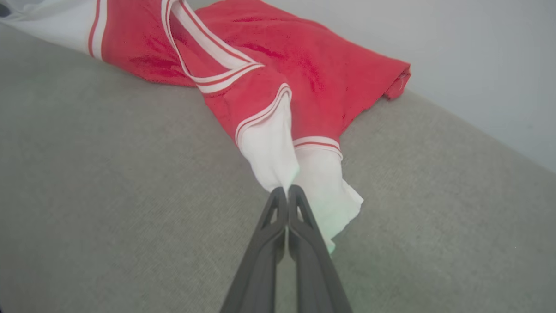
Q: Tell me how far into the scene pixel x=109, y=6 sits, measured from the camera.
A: Roughly 251 millimeters.
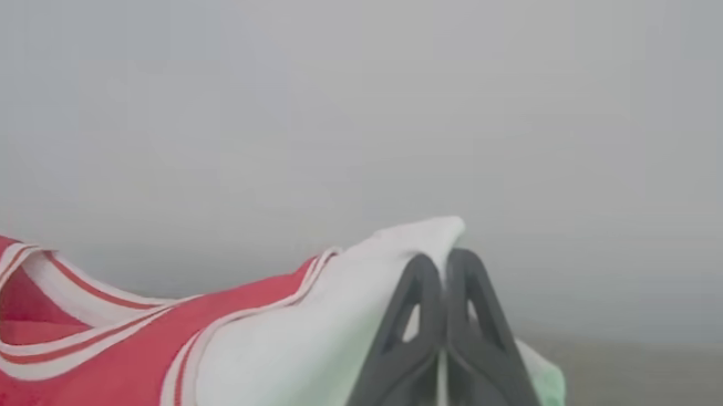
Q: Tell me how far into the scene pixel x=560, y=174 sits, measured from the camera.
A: Roughly 510 millimeters.
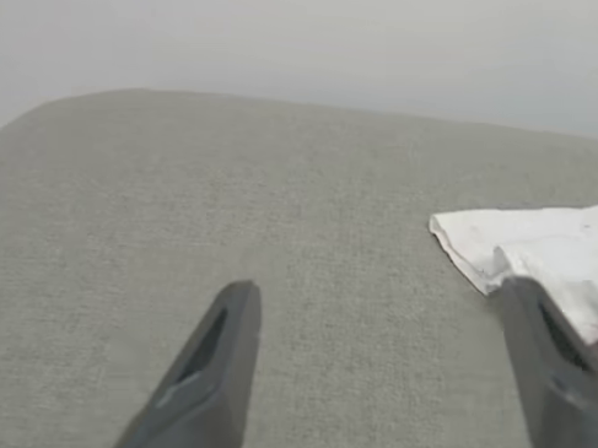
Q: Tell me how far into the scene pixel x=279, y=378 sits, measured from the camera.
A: Roughly 268 millimeters.
